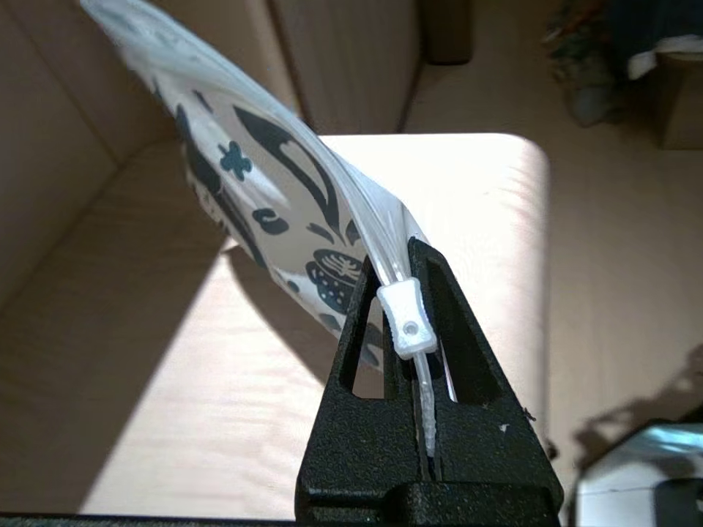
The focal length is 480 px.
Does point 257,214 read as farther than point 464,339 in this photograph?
Yes

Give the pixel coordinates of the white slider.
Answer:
(408, 321)

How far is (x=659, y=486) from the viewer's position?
0.615 m

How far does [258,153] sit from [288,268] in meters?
0.048

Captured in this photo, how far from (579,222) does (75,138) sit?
3.894 ft

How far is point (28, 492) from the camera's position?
0.786ft

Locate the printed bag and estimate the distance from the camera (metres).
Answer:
(259, 184), 0.163 metres

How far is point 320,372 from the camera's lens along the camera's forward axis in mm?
253

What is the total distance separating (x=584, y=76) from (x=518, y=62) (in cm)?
28.9

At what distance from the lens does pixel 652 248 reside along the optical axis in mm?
1148

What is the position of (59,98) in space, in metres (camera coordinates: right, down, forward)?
(-0.219, -0.124, 0.363)

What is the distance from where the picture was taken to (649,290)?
1.078 meters

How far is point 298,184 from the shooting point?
0.152 m

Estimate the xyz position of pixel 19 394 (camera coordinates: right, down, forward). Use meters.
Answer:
(-0.196, 0.077, 0.282)

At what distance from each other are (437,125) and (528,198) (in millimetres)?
1369

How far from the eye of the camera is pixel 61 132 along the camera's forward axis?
36.7 centimetres

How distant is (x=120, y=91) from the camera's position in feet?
1.327

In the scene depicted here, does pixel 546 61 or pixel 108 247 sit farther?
pixel 546 61

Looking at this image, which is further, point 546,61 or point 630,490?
point 546,61
